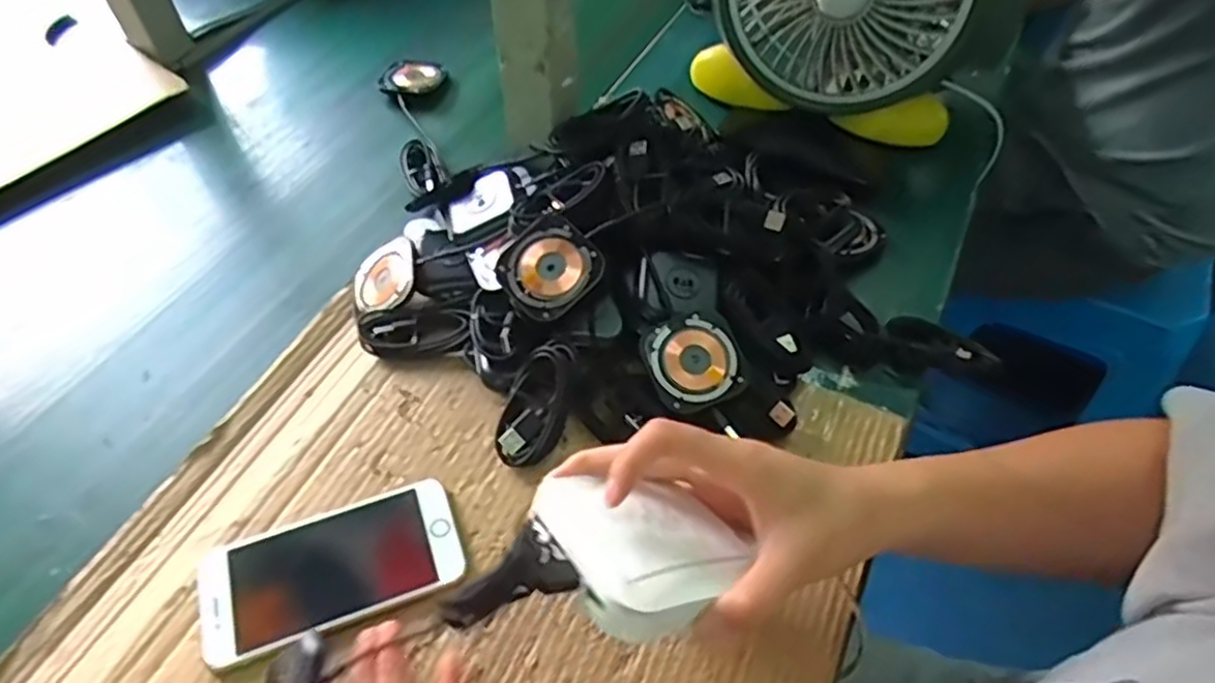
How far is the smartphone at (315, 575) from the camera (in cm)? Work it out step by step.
Opposite edges: (199, 618), (459, 530)
True size parallel to the image plane ≈ 15.1 cm
Apparent size = √((459 - 199)² + (618 - 530)²) = 274 px
Focal length ≈ 720 px
Distance = focal length × true size / apparent size = 720 × 15.1 / 274 = 39.7 cm
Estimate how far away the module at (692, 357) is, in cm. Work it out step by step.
Opposite edges: (674, 318), (714, 404)
True size parallel to the image plane ≈ 6.0 cm
Apparent size = √((714 - 674)² + (404 - 318)²) = 95 px
Distance = focal length × true size / apparent size = 720 × 6.0 / 95 = 45.5 cm
